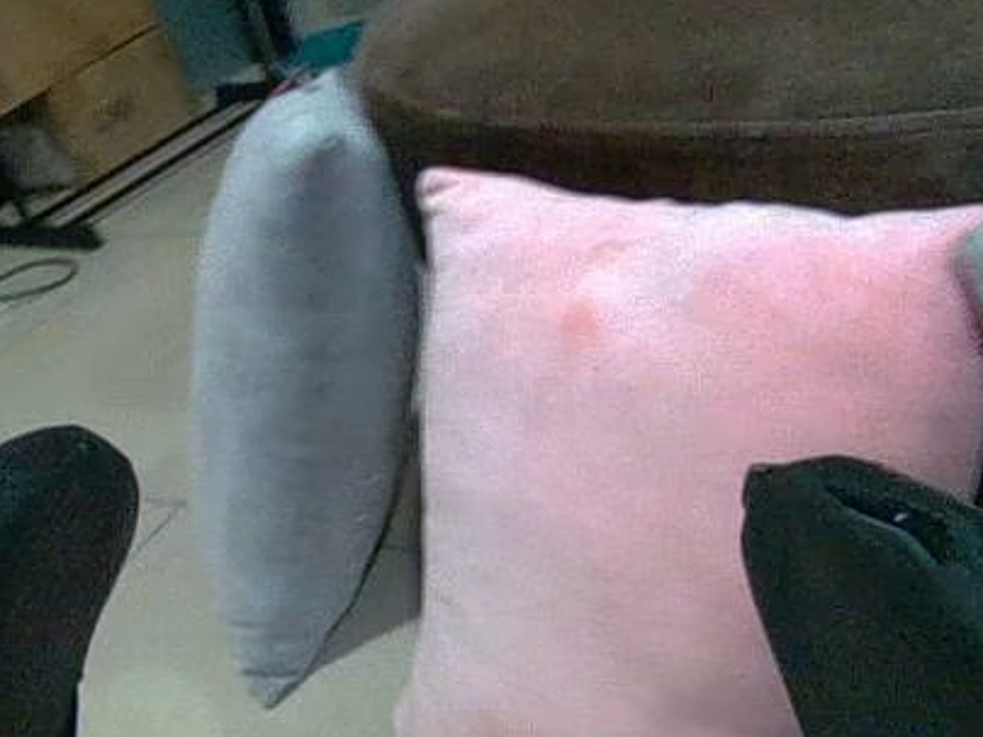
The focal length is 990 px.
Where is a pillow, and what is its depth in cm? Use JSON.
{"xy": [307, 290], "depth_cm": 60.0}
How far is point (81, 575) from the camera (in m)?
0.09
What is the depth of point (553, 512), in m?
0.43
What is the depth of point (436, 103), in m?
0.56
